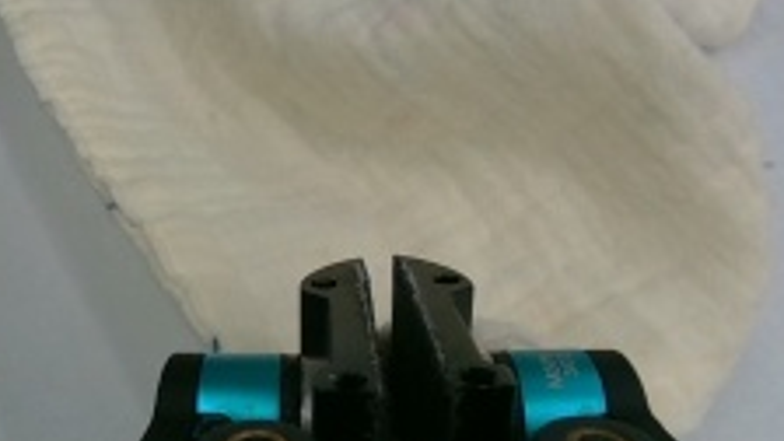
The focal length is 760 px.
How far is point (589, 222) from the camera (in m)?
0.170
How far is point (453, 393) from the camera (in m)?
0.078
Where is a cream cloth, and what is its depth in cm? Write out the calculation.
Pixel: (369, 68)
Opposite edges: (82, 154), (754, 154)
Size in the image = 754 - 82 = 672 px
Actual size ≈ 14.9 cm
Depth = focal length · actual size / size in the image = 760 · 14.9 / 672 = 16.9 cm
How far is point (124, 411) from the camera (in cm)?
15.3
